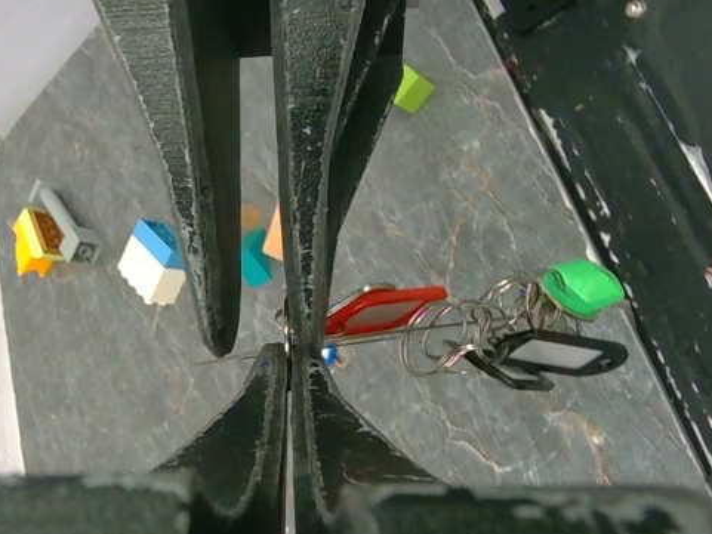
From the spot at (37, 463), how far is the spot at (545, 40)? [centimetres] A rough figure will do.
70 centimetres.

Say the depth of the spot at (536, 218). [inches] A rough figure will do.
17 inches.

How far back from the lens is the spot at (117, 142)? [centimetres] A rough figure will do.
70 centimetres.

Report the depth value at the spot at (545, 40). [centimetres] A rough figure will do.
43 centimetres.

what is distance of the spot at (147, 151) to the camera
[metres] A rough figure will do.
0.66 metres.

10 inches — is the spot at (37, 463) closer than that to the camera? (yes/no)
No.

